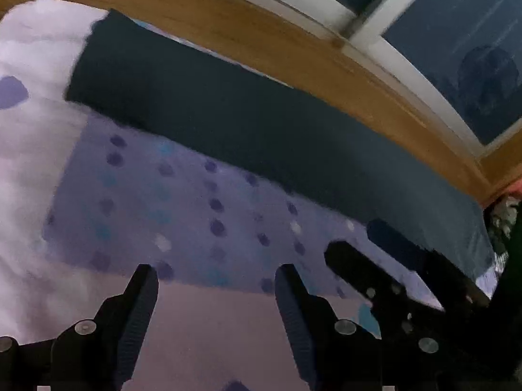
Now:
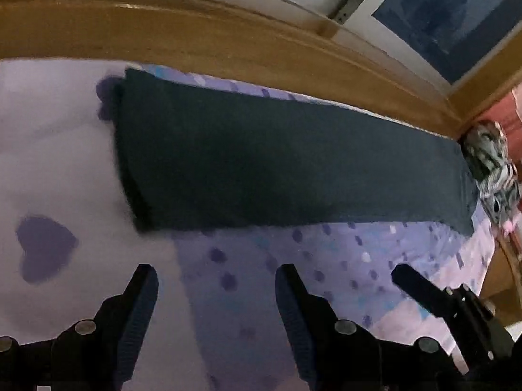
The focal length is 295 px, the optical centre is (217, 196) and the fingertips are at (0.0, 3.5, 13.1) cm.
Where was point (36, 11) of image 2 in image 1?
out of view
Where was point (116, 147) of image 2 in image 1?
[80, 55]
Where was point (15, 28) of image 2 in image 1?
out of view
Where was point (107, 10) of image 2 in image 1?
out of view
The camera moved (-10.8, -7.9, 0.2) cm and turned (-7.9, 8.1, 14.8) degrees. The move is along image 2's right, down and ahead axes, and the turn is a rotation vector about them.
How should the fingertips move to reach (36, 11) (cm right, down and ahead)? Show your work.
Same point in image 1: out of view, so can't triangulate
Depth by eye ≈ 15.3 cm
Right of the camera ≈ -13.3 cm
Down from the camera ≈ -13.6 cm
Offset = (right, down, depth) − fingertips = (-13.3, -13.6, 15.3) − (0.0, 3.5, 13.1) = (-13.3, -17.1, 2.2) cm
Between the fingers? no
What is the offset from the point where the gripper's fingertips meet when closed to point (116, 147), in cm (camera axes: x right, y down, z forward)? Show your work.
Same point in image 1: (80, 55)
Lens distortion: too large to triangulate
Depth by eye ≈ 17.9 cm
Right of the camera ≈ -6.5 cm
Down from the camera ≈ -3.2 cm
Offset = (right, down, depth) − fingertips = (-6.5, -3.2, 17.9) − (0.0, 3.5, 13.1) = (-6.5, -6.7, 4.8) cm
Between the fingers? no
